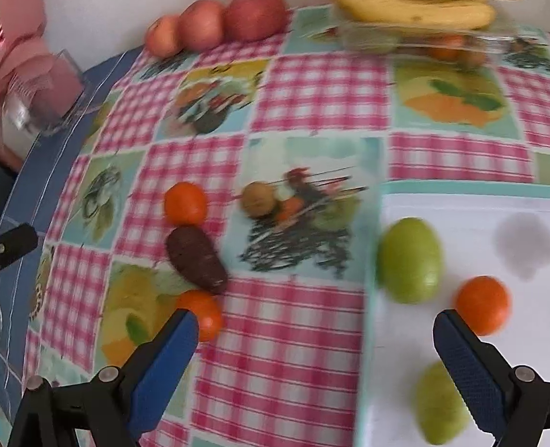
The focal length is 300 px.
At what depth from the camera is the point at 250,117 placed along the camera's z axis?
0.267m

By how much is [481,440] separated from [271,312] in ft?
0.564

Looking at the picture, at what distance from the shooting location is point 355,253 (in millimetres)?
195

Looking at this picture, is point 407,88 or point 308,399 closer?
point 308,399

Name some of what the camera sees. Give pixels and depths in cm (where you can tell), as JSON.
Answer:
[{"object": "small brown fruit", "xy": [258, 199], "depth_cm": 21.0}, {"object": "clear box", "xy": [425, 38]}, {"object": "dark brown avocado", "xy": [195, 258], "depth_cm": 20.0}]

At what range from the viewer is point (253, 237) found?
0.223 m

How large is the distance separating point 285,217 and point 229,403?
14.3 centimetres

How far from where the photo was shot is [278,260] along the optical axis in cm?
21.0

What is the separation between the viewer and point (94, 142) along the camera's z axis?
355mm

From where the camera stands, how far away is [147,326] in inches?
8.75

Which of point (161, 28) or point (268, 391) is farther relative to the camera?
point (161, 28)

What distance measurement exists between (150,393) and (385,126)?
232 millimetres

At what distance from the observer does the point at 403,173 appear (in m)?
0.203

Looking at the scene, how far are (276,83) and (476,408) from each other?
29.9 cm

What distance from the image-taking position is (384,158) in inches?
8.30

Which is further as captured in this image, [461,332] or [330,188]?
[330,188]

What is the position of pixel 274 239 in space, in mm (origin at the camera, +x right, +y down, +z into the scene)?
(-1, 12, 217)

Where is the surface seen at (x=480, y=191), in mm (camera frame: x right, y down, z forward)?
(134, -22, 160)
